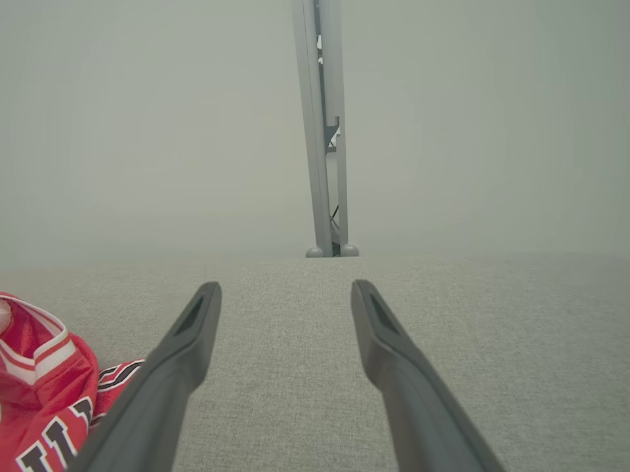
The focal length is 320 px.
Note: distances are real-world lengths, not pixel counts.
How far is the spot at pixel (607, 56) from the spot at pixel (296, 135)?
50.8 cm
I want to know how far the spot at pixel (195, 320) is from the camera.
8.3 cm
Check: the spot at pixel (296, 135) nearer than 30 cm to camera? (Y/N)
N
